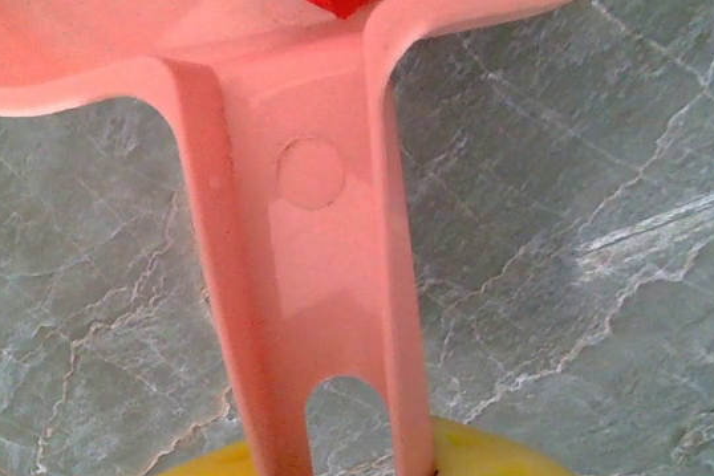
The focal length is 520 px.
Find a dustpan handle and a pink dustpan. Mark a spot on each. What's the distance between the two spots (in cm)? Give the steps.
Dustpan handle: pixel (288, 145), depth ≈ 6.7 cm
Pink dustpan: pixel (267, 85), depth ≈ 6.6 cm
Difference across the image ≈ 0.8 cm
Depth difference = 6.7 - 6.6 = 0.1 cm
Total distance = √(difference across the image² + depth difference²) = √(0.8² + 0.1²) = 0.8 cm
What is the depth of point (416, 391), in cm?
6.6
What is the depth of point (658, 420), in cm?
11.0
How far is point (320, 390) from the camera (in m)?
0.124
